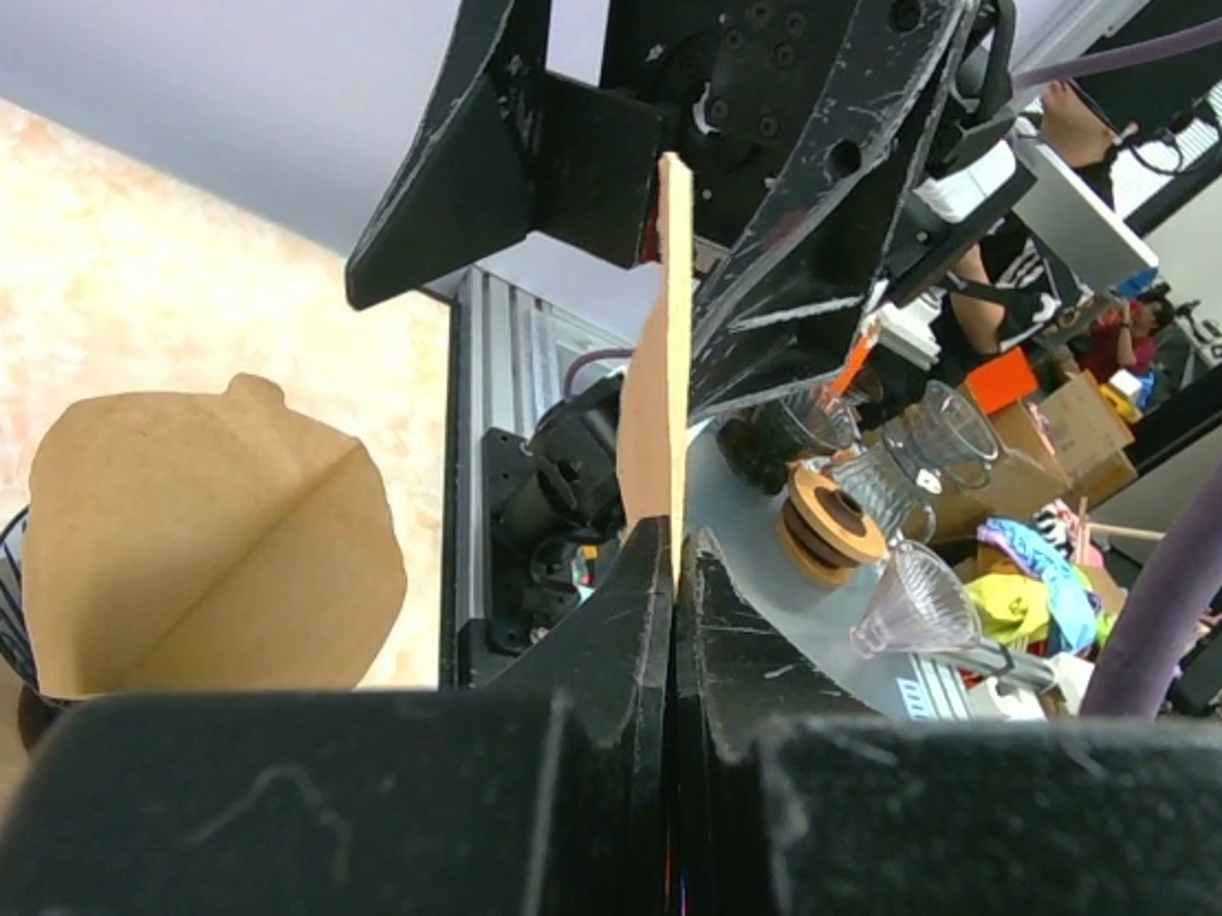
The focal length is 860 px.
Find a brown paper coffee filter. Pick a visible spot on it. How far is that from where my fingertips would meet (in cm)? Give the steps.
Where the fingertips would meet: pixel (672, 546), depth ≈ 14.9 cm
Brown paper coffee filter: pixel (212, 549), depth ≈ 26.9 cm
Ahead = object depth - fingertip depth = 26.9 - 14.9 = 12.0 cm
Right of the fingertips ≈ -14.4 cm
Down from the fingertips ≈ 1.7 cm
Distance = sqrt(ahead^2 + right^2 + down^2) = sqrt(12.0^2 + (-14.4)^2 + 1.7^2) = 18.8 cm
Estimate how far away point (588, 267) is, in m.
0.872
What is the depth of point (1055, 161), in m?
0.995
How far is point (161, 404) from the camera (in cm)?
23.8
